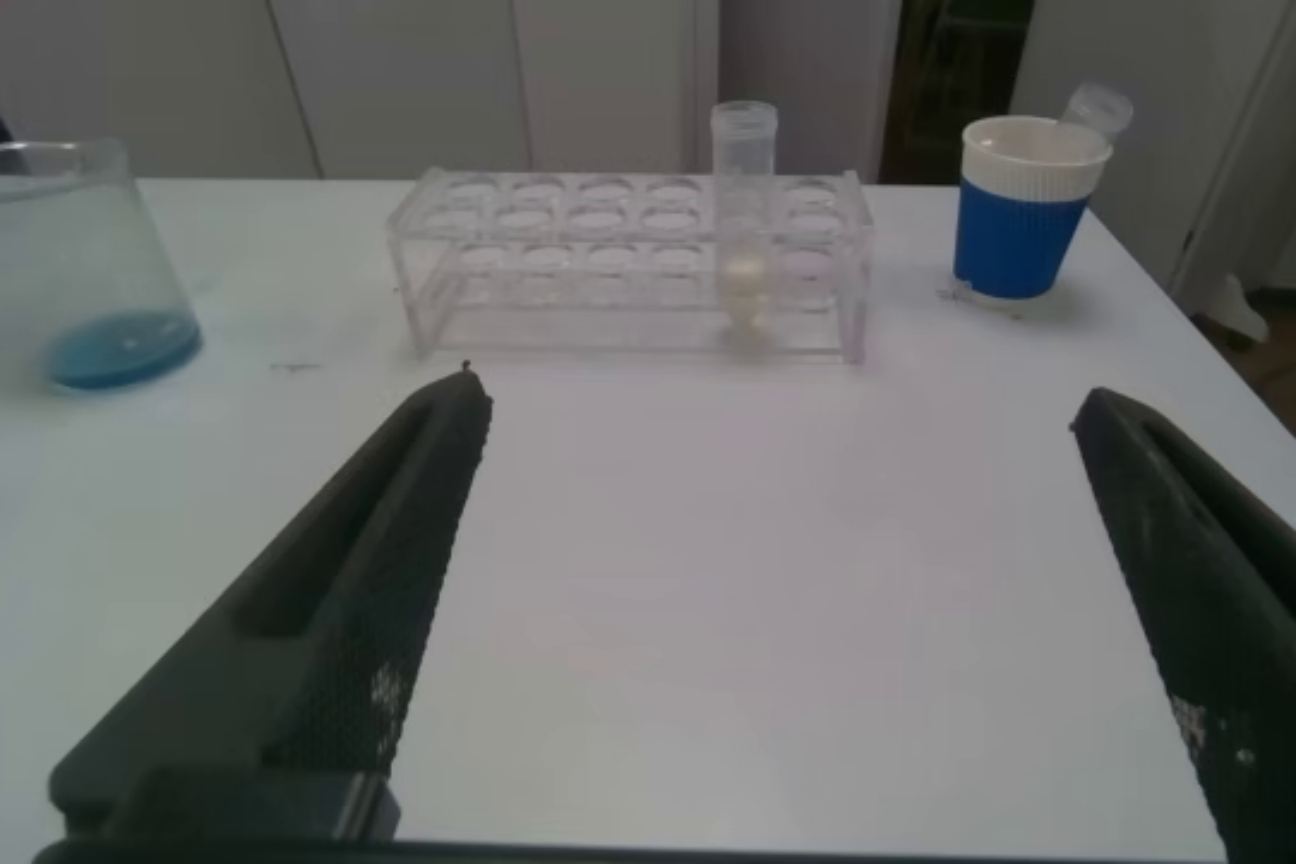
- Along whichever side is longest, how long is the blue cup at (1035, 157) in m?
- 0.103 meters.
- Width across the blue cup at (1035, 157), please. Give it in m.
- 0.063 meters.
